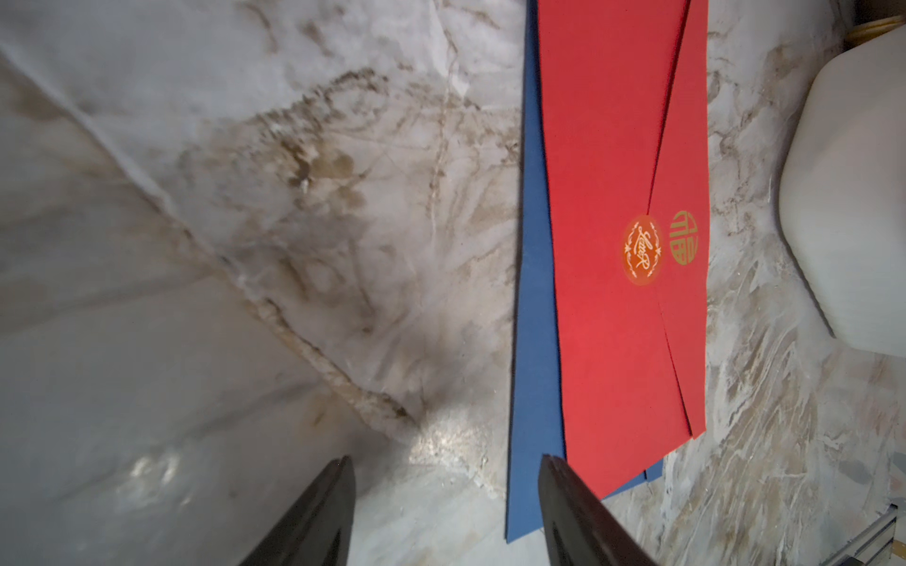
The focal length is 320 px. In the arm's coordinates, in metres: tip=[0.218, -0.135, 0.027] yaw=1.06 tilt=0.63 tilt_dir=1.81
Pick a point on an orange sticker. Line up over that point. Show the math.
Orange sticker: pixel (643, 234)
Going straight down, the gripper lands at: (424, 444)
Error right in the picture ≈ 0.113 m
Error up in the picture ≈ 0.074 m
Picture right, in the arm's axes = (cos(yaw), sin(yaw)) = (cos(1.06), sin(1.06)) = (0.489, 0.872)
Picture up, in the arm's axes = (-sin(yaw), cos(yaw)) = (-0.872, 0.489)
Move = error right * picture right + error up * picture up = 0.113 * (0.489, 0.872) + 0.074 * (-0.872, 0.489) = (-0.009, 0.135) m
Target = tip + move = (0.218, -0.135) + (-0.009, 0.135) = (0.209, 0.000) m
Length of the move = sqrt((-0.009)^2 + 0.135^2) = 0.135 m
Lined up to begin with (within 0.02 m)? 0.135 >= 0.02, so no
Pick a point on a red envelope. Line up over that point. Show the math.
Red envelope: pixel (624, 71)
Going straight down, the gripper lands at: (424, 444)
Error right in the picture ≈ 0.095 m
Error up in the picture ≈ 0.141 m
Picture right, in the arm's axes = (cos(yaw), sin(yaw)) = (cos(1.06), sin(1.06)) = (0.489, 0.872)
Picture up, in the arm's axes = (-sin(yaw), cos(yaw)) = (-0.872, 0.489)
Move = error right * picture right + error up * picture up = 0.095 * (0.489, 0.872) + 0.141 * (-0.872, 0.489) = (-0.076, 0.152) m
Target = tip + move = (0.218, -0.135) + (-0.076, 0.152) = (0.142, 0.017) m
Length of the move = sqrt((-0.076)^2 + 0.152^2) = 0.170 m
Lined up to begin with (within 0.02 m)? 0.170 >= 0.02, so no
